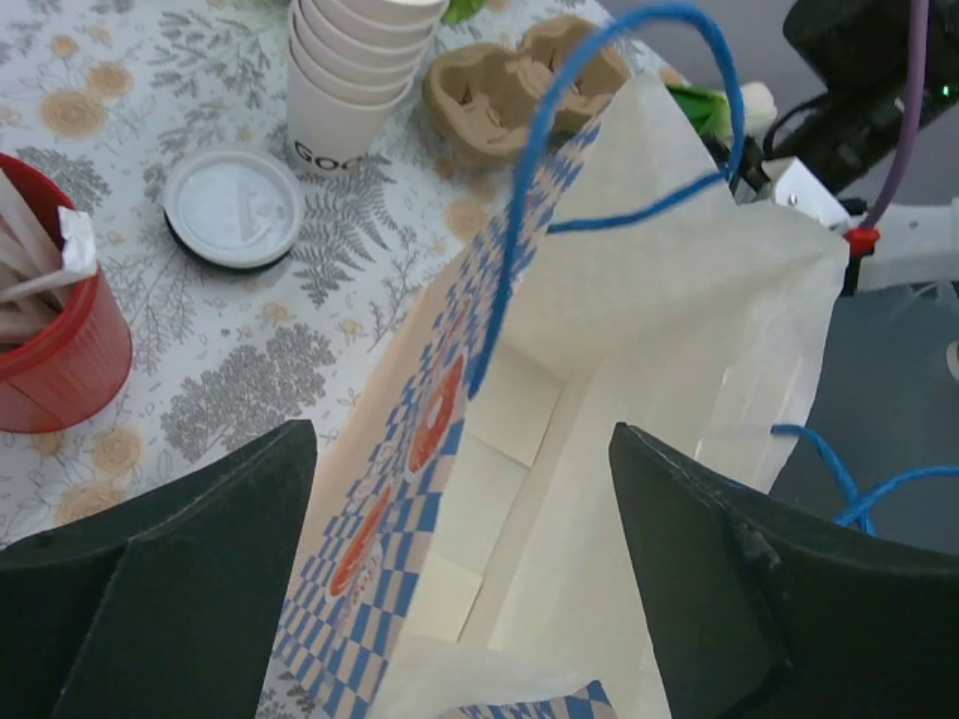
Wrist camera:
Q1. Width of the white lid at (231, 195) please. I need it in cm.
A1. roughly 9.2 cm

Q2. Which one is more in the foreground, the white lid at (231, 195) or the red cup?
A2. the red cup

